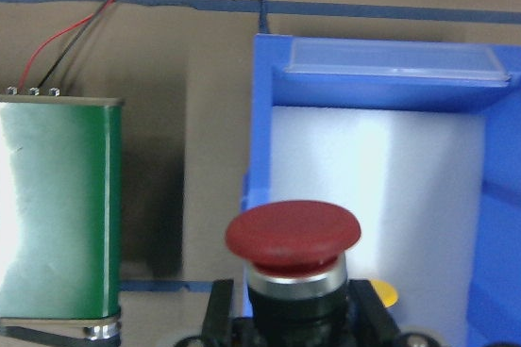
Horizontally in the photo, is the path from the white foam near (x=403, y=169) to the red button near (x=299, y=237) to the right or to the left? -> left
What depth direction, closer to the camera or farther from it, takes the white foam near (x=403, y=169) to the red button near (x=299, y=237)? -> closer
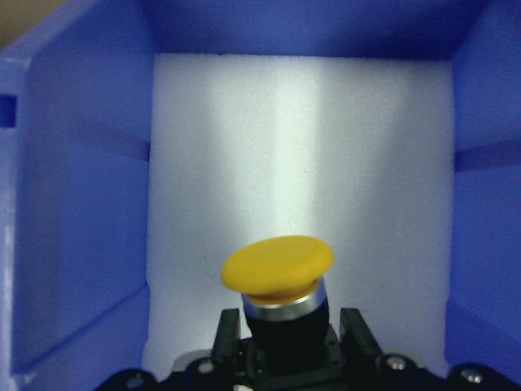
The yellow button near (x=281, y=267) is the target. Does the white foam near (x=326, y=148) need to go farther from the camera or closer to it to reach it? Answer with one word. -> closer
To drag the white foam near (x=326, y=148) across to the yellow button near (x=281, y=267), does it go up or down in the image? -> down
